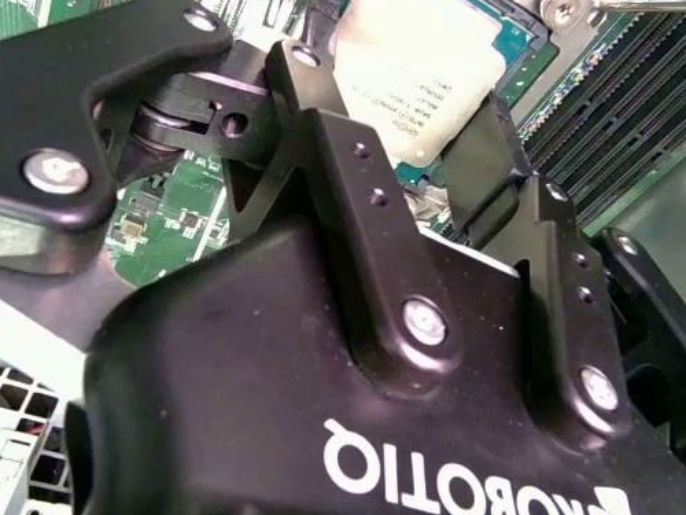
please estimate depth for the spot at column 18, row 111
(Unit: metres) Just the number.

0.063

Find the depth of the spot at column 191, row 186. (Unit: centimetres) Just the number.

17.4

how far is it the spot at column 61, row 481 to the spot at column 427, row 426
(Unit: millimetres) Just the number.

222

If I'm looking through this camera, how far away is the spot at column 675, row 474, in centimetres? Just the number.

7.5

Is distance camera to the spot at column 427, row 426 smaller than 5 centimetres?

no

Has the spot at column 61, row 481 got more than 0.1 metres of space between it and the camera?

yes

